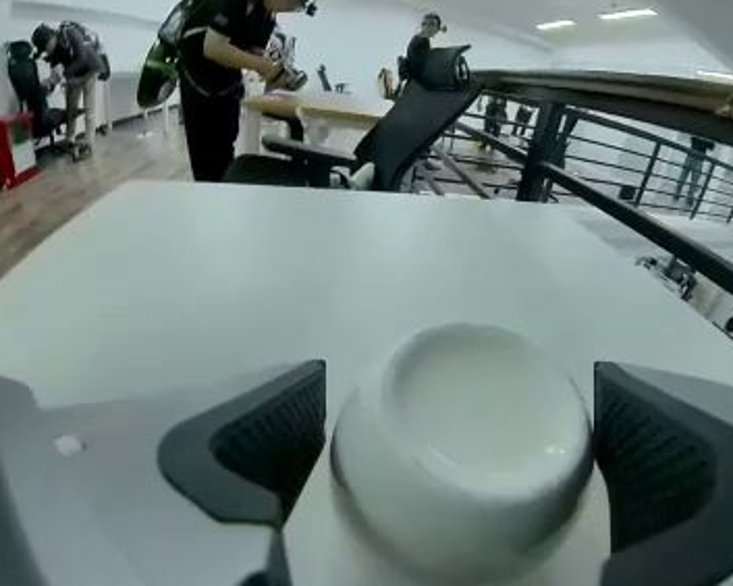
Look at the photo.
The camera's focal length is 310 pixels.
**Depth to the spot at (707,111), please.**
19.4 centimeters

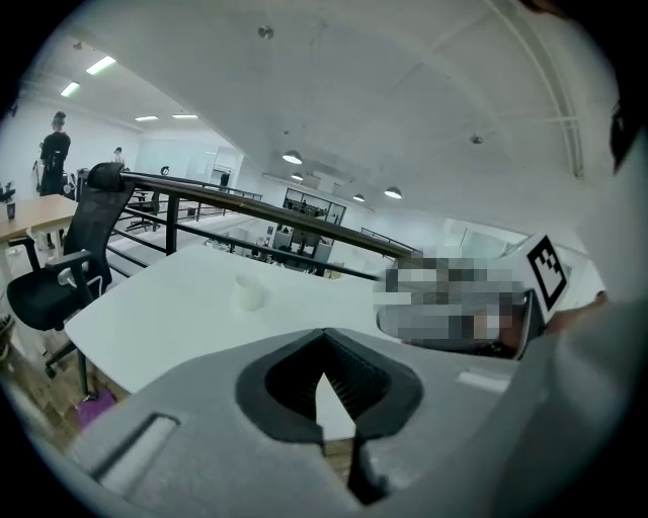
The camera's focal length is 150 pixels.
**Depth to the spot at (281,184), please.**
652.3 centimeters

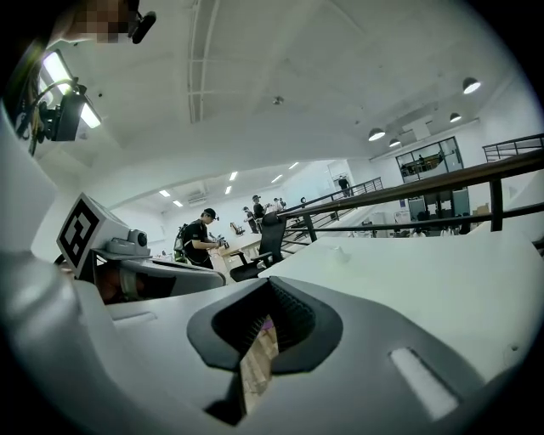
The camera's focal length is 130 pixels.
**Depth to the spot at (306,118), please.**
299.0 centimeters

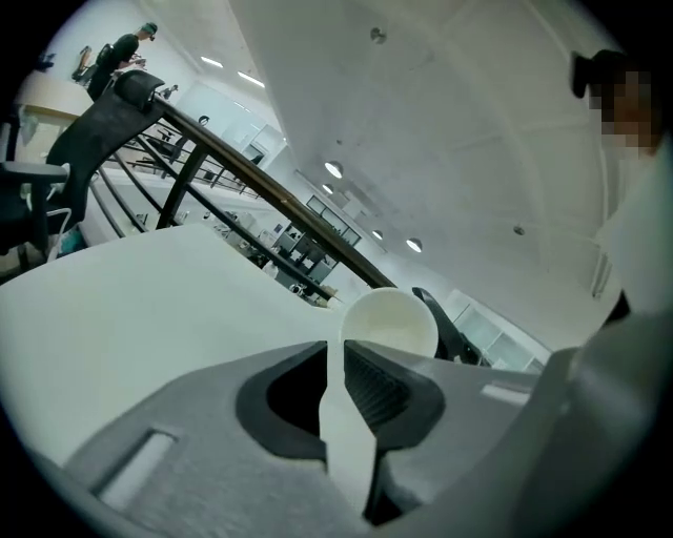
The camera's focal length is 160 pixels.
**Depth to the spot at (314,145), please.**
432.3 centimeters

